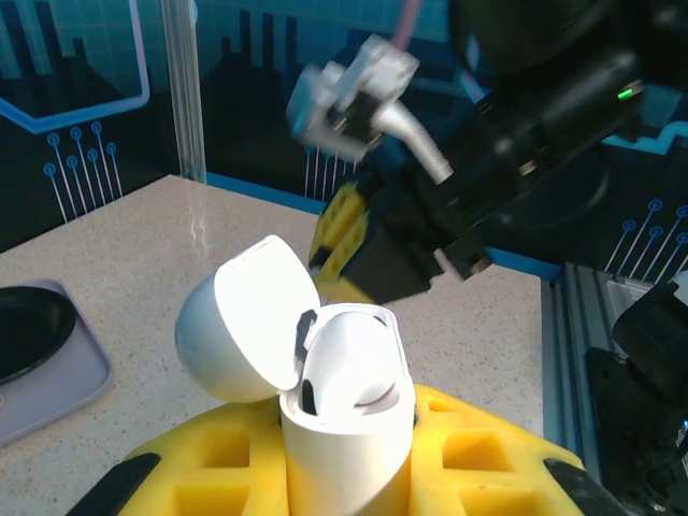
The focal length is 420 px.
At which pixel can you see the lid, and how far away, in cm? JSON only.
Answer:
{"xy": [239, 323], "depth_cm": 5.8}

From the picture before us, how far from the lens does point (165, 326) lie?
0.48 metres

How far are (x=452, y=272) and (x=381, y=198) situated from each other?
43.3 cm

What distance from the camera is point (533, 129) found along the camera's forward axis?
20.7 centimetres

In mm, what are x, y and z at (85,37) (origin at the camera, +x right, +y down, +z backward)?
(-374, -319, -598)

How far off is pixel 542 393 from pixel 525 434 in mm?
446

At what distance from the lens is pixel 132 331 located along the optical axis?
0.47m

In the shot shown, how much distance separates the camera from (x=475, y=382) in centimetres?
45.5

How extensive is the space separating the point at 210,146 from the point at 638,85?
78.3cm

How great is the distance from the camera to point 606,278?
0.66 m

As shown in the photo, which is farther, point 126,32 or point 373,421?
point 126,32

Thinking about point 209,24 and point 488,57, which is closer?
point 488,57

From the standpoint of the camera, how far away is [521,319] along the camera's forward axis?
55.2cm

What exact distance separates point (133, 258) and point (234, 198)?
9.21 inches

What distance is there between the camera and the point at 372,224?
0.731 ft

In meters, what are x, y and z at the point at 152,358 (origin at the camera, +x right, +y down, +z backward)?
(-0.202, 0.107, -0.439)

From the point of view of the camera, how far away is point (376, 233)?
0.22m

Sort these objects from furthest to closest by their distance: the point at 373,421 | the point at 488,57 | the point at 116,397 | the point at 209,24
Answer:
the point at 209,24 → the point at 116,397 → the point at 488,57 → the point at 373,421
